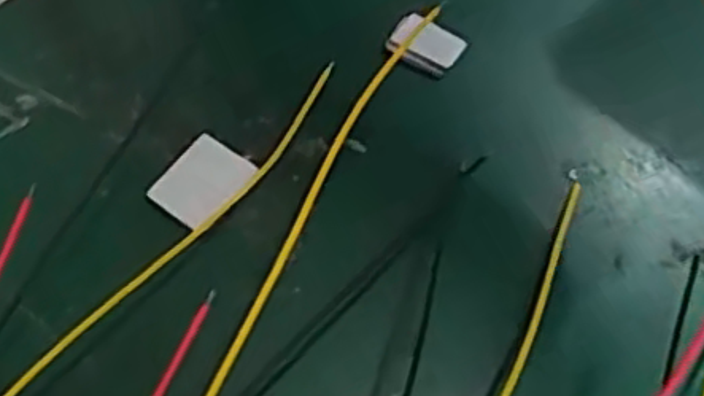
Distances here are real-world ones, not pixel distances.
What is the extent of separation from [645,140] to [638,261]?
3.1cm

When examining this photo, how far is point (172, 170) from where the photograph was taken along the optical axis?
0.185 m

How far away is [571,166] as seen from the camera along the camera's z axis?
0.208m

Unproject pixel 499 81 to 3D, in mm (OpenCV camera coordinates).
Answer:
(33, -27, 214)

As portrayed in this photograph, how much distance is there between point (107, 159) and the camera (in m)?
0.186

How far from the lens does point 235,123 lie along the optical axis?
0.195 meters

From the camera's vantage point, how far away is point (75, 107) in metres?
0.191

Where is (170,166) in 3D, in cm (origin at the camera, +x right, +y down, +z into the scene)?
(-3.8, -0.7, 18.6)

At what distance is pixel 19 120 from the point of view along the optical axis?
0.187 metres

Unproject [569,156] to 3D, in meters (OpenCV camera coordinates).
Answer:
(0.047, -0.009, 0.209)

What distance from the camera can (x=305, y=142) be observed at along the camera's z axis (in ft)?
0.644

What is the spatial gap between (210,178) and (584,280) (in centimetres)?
7.9

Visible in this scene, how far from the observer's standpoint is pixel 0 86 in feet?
0.623

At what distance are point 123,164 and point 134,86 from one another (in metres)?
0.021

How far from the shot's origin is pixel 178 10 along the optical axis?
0.212 m
